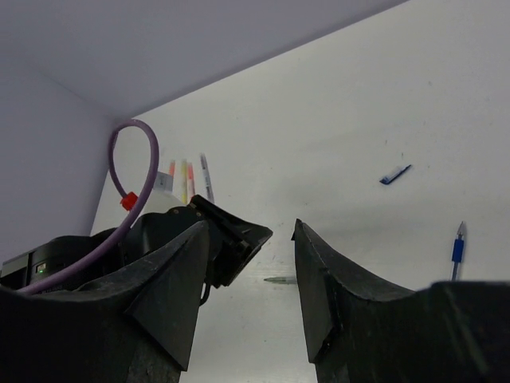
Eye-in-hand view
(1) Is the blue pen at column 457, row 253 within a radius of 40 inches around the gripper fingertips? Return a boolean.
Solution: True
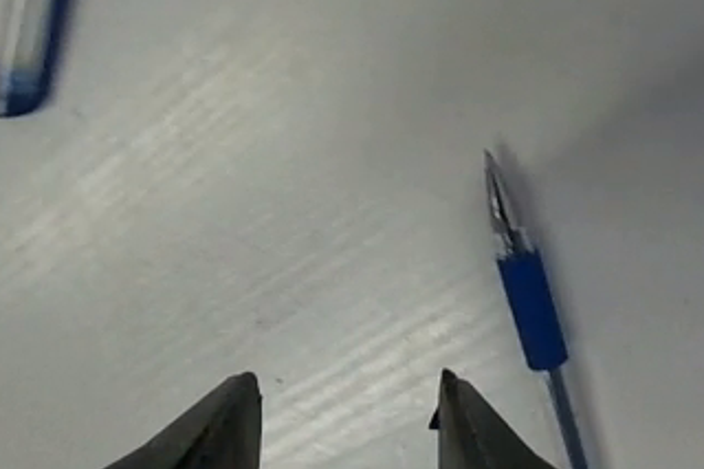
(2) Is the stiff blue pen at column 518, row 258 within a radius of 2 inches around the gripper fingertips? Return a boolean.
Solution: False
